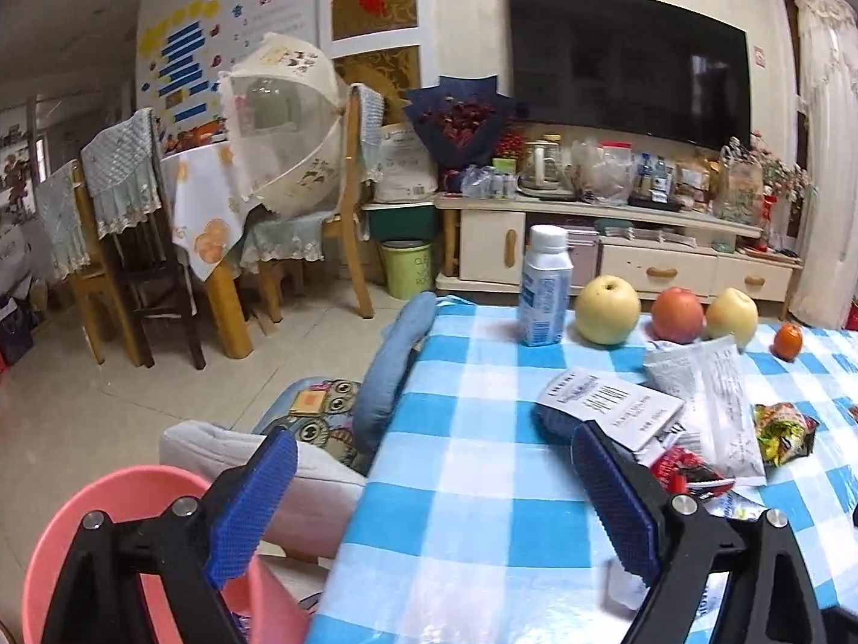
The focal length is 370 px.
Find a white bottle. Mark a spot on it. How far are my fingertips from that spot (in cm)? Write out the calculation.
Where the fingertips would meet: pixel (433, 423), depth ≈ 13.1 cm
White bottle: pixel (547, 269), depth ≈ 37.5 cm
Ahead = object depth − fingertip depth = 37.5 − 13.1 = 24.4 cm
Right of the fingertips ≈ 12.1 cm
Down from the fingertips ≈ -9.6 cm
Distance = √(ahead² + right² + down²) = √(24.4² + 12.1² + (-9.6)²) = 28.9 cm
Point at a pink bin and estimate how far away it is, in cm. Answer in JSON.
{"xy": [135, 492], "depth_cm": 18.6}
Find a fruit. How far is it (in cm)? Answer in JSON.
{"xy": [608, 304], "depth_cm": 38.9}
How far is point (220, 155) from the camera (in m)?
0.946
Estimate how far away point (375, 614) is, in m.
0.167
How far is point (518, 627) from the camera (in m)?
0.155
